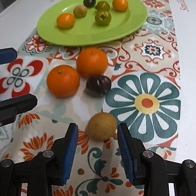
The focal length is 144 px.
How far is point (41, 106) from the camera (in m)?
0.174
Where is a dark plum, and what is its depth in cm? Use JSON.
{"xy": [98, 85], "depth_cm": 15.4}
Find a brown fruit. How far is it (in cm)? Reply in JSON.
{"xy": [102, 126], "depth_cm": 12.8}
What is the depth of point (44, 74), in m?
0.202
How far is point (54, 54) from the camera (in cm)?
22.3
